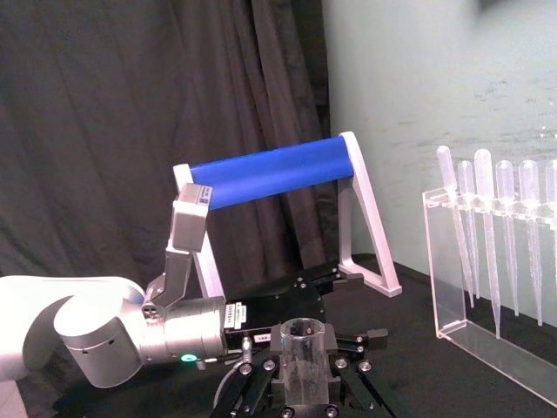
depth reading for the spot at <323, 80>:
111.8 cm.
camera range gap the spot at <126, 87> over the spot at <43, 293>:
73.1 cm.
the spot at <70, 257> vs the spot at <438, 360> nearer:
The spot at <438, 360>.
